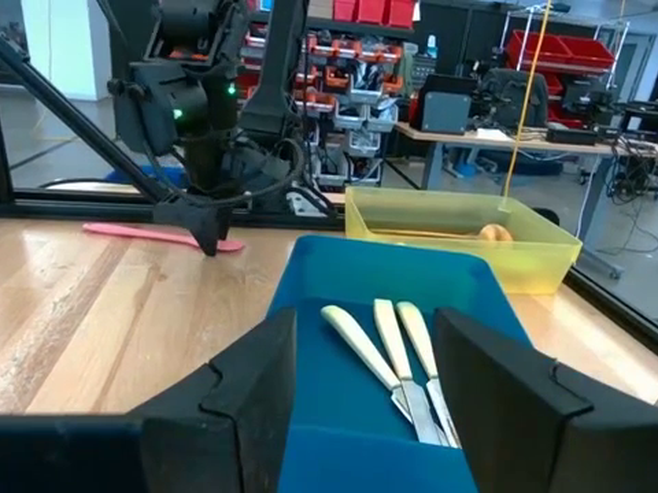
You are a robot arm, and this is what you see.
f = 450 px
Prompt: What's the camera's distance to the spot at (377, 260)? Round it. Don't use digits.
Response: Forty-four centimetres

Prompt: How much extra distance from the camera does the spot at (453, 45) have compared with the spot at (410, 429)? Round it. Don't use digits.
Response: Three hundred fifty-six centimetres

Prompt: How far away from the viewer does the spot at (499, 437) sit? Round it. Don't use digits.
Response: Seven centimetres

Prompt: The spot at (391, 141) nearer to the lens than the spot at (435, 229)? (yes/no)
Response: No

Prompt: At what distance from the camera does the spot at (490, 223) appear? Round it. Don't use digits.
Response: Sixty-six centimetres

